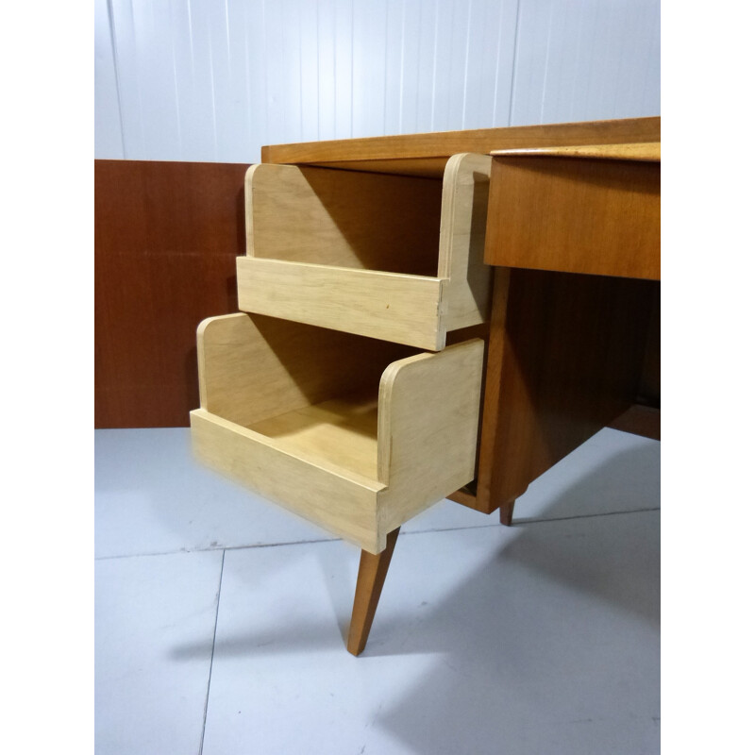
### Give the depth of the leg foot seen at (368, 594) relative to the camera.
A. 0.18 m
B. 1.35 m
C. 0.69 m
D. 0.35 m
B

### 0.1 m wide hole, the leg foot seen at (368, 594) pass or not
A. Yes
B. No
A

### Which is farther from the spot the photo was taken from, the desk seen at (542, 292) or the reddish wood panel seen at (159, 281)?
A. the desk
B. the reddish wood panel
B

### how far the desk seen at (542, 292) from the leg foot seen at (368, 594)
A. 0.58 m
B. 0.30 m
A

